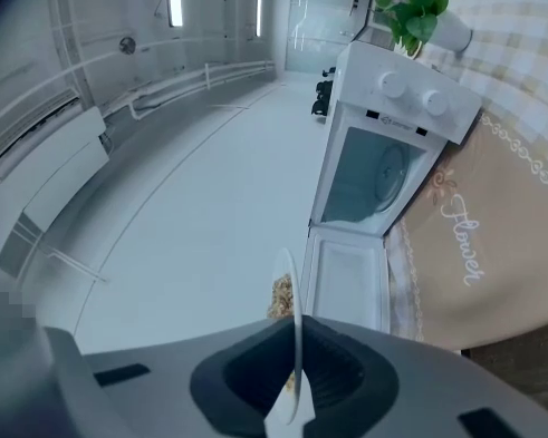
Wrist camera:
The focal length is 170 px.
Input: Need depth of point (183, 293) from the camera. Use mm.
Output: 687 millimetres
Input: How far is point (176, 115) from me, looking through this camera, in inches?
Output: 92.8 inches
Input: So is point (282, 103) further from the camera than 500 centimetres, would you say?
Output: no
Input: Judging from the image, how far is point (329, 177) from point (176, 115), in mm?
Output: 3036 millimetres
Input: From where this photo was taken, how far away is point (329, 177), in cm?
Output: 37.1 centimetres
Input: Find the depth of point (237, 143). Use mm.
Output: 1583 millimetres
